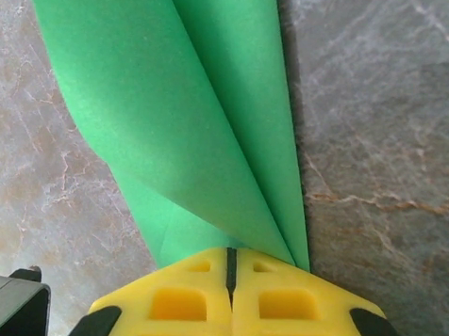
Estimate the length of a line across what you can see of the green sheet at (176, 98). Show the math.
Physical size ~ 3.8 cm
Edges: (70, 112), (286, 84)
Size in pixels = sqrt((286 - 70)**2 + (112 - 84)**2) = 218 px
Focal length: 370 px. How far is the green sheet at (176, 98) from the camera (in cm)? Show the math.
Distance = focal length * physical size / size in pixels = 370 * 3.8 / 218 = 6.4 cm
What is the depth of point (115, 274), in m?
0.147
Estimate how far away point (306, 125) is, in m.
0.068
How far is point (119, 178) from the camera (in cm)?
11.4
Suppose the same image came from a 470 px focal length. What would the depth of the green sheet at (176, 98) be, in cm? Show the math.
Distance = focal length * physical size / size in pixels = 470 * 3.8 / 218 = 8.2 cm
